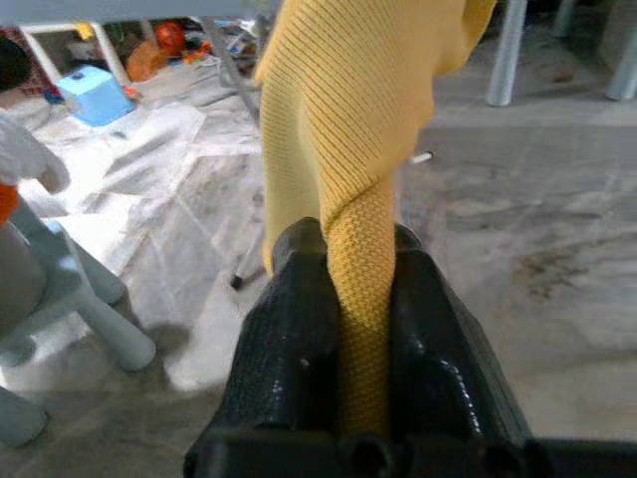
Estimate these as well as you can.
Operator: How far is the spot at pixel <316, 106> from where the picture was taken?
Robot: approx. 6.8 cm
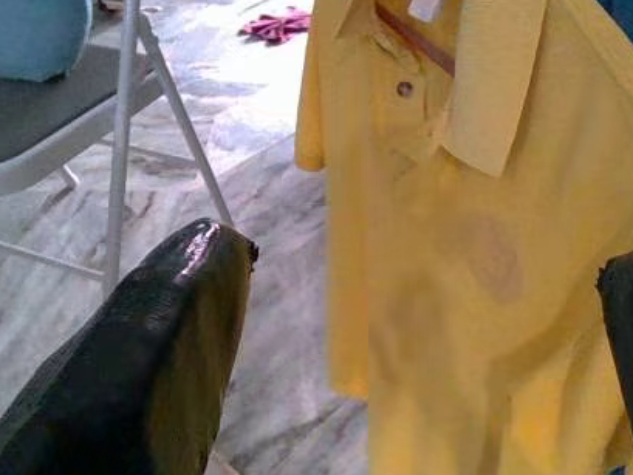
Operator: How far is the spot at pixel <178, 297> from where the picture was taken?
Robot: approx. 7.5 cm
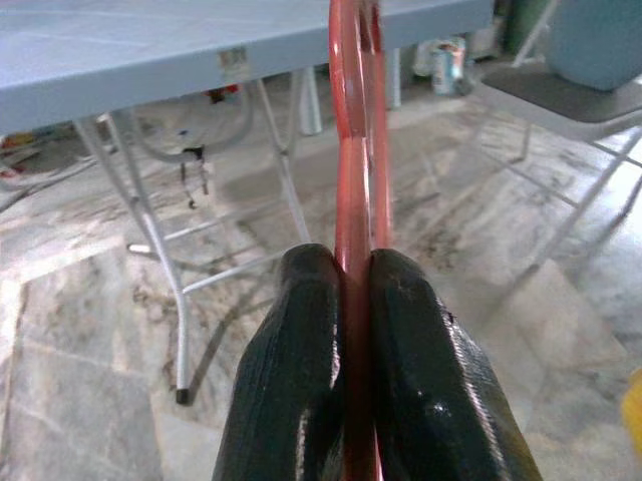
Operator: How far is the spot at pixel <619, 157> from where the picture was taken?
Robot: approx. 99.5 cm
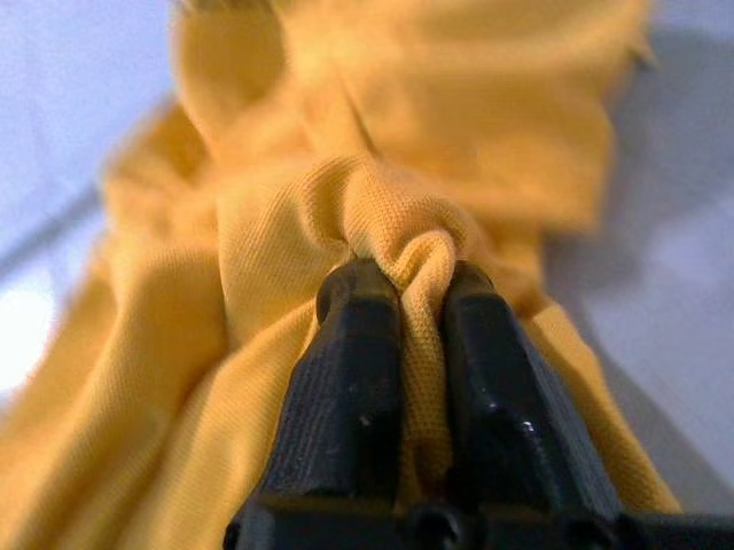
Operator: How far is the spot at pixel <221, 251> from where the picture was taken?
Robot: approx. 10.5 cm
